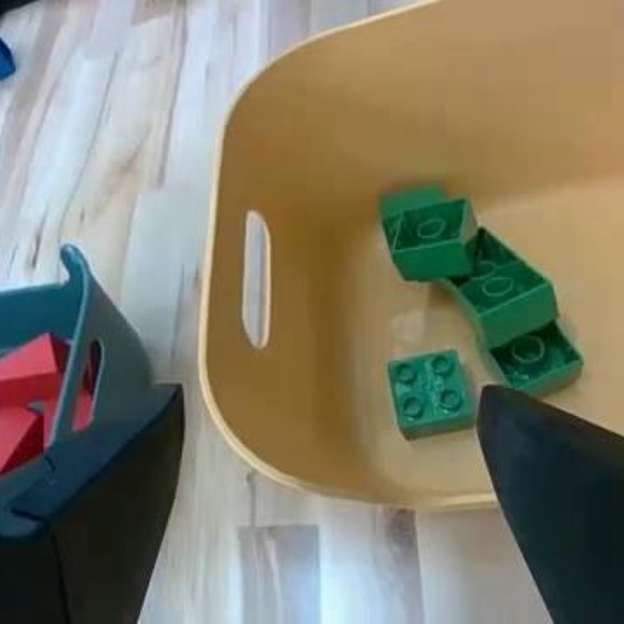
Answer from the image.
- Which one is the hand closer to, the yellow tray at (619,118) or the green block at (430,396)? Use a full sentence.
- Of the yellow tray at (619,118) and the green block at (430,396), the manipulator's fingertips sit nearer to the green block.
